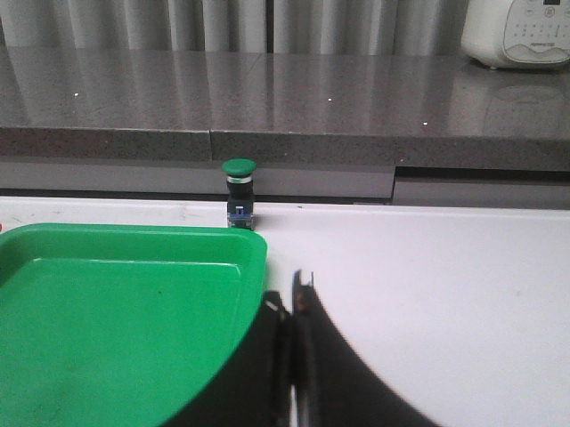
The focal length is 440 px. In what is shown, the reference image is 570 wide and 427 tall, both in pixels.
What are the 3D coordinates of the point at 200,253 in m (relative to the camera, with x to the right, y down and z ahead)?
(-0.081, 0.051, 0.436)

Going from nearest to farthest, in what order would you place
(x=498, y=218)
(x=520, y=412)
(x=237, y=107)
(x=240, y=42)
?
(x=520, y=412) < (x=498, y=218) < (x=237, y=107) < (x=240, y=42)

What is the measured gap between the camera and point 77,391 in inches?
11.86

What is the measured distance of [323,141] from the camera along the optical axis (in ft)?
1.696

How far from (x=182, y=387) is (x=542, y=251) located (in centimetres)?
39.0

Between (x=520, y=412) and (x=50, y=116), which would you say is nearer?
(x=520, y=412)

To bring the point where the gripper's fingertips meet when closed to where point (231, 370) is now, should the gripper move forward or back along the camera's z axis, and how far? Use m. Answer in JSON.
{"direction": "back", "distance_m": 0.040}

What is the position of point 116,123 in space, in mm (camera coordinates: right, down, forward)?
(-205, -99, 544)

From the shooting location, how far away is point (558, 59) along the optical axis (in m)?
0.835

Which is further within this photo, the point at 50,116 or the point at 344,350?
the point at 50,116

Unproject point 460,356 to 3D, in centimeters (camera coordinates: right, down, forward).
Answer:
(13.5, 11.6, 33.6)

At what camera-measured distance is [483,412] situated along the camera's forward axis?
0.959 ft

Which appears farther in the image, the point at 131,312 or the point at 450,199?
the point at 450,199

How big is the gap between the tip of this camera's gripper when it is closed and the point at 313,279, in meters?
0.308

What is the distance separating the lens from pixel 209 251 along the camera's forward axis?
43.6 centimetres

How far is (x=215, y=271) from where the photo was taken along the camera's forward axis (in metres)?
0.428

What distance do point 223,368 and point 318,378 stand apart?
1.7cm

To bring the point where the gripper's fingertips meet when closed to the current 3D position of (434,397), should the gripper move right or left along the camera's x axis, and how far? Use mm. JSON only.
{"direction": "right", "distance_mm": 101}

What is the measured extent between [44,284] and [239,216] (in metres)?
0.198

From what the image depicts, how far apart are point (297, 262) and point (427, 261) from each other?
13.4cm

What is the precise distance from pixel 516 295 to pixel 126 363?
0.337 meters

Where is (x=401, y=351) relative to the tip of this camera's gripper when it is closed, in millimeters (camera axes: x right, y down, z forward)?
(89, 83, 223)

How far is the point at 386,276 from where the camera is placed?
1.403 feet

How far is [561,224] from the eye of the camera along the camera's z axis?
1.712 feet

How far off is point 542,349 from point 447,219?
21.1 centimetres

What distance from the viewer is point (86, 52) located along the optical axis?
100.6 cm

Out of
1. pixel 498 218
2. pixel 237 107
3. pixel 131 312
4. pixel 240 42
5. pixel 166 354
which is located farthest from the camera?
pixel 240 42
